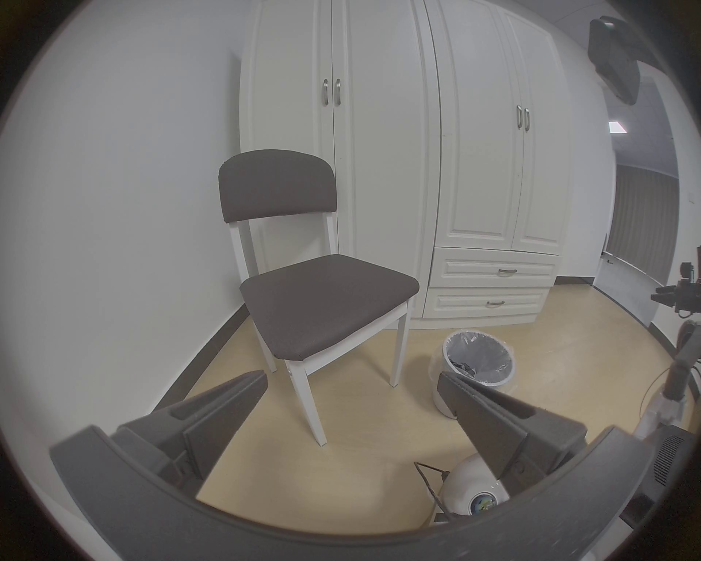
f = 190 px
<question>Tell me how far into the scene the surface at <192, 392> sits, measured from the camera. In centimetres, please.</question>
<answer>approx. 57.0 centimetres</answer>
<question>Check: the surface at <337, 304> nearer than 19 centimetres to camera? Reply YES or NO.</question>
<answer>NO</answer>
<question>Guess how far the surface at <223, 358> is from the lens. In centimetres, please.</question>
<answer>approx. 75.9 centimetres</answer>
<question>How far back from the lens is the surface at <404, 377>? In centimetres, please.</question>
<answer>approx. 68.1 centimetres</answer>
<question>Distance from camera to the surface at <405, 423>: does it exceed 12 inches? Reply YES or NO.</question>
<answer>YES</answer>
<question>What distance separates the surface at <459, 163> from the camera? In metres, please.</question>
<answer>approx. 0.591 metres</answer>
